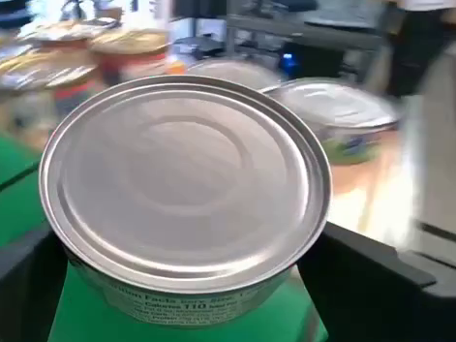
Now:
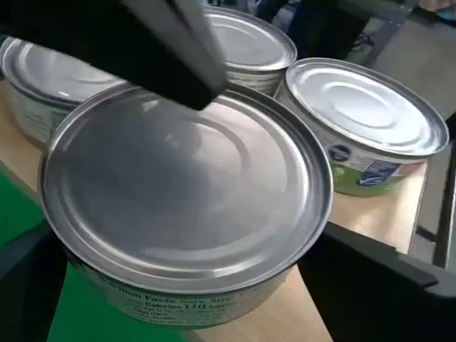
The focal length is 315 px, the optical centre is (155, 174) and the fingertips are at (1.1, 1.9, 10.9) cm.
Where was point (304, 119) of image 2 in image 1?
[298, 115]
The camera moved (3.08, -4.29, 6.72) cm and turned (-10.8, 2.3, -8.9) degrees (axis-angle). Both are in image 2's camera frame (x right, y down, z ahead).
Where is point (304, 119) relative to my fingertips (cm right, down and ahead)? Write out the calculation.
Match in image 1: (298, 115)
Lens distortion: small
Corrected for the turn = (298, 115) rotated by (10.8, -2.3, 8.9) degrees = (302, 76)
Parallax in y = 76 - 119 = -43 px
Pixels from centre = 76 - 174 = -98 px
Depth = (focal length * move down - pixels from centre * move ahead) / parallax = (315 * (-4.29) - (-98) * 6.72) / (-43) = (-1351.35 - (-658.56)) / (-43) = -692.79 / (-43) = 16.1 cm
Right of the camera = (x - centre x) * depth / focal length = (304 - 155) * 16.1 / 315 = 7.6 cm
Down from the camera = (y - centre y) * depth / focal length = (119 - 174) * 16.1 / 315 = -2.8 cm
From the fingertips = (right, down, depth) - fingertips = (7.6, -2.8, 16.1) - (1.1, 1.9, 10.9) = (6.5, -4.7, 5.2) cm
Between the fingers? no
